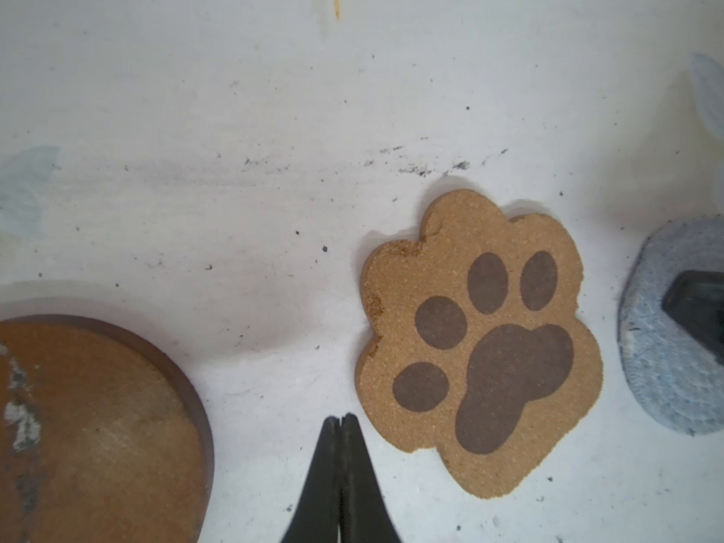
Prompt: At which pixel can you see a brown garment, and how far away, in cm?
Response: Not in this picture.

Prompt: Along the viewing direction, how far away is the grey-blue woven round in cm? Just the number.
Response: 17.1

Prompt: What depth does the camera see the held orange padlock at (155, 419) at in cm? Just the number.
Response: Held orange padlock not visible.

Prompt: Point to a tan paw-print, then give the depth in cm.
Response: (477, 339), 13.8 centimeters

